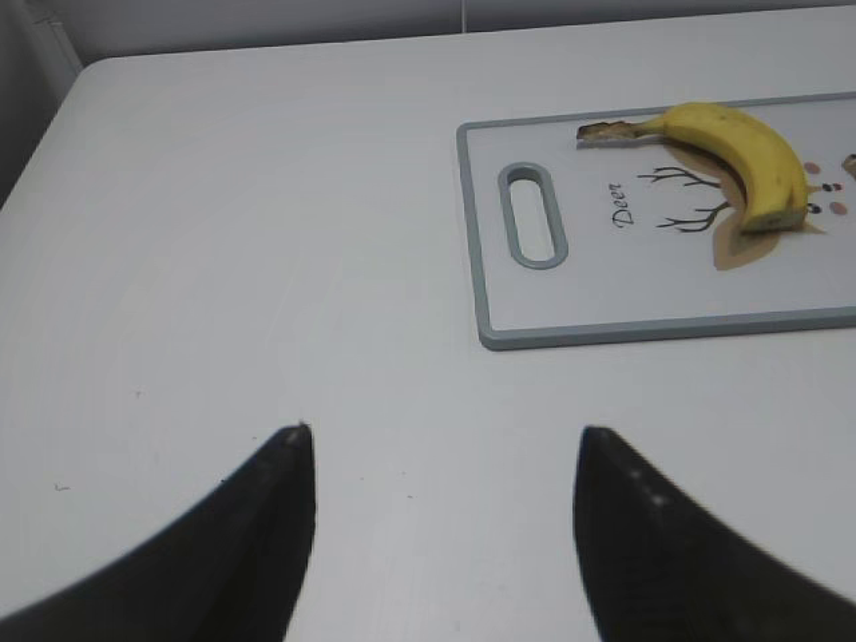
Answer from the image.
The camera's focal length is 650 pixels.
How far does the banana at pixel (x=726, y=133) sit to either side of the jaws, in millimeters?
The left/right displacement of the banana at pixel (x=726, y=133) relative to the tool tip is 208 millimeters right.
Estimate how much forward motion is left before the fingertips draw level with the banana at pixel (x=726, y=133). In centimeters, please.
The banana at pixel (x=726, y=133) lies ahead of the gripper tips, along the gripper axis, by 38.9 centimeters.
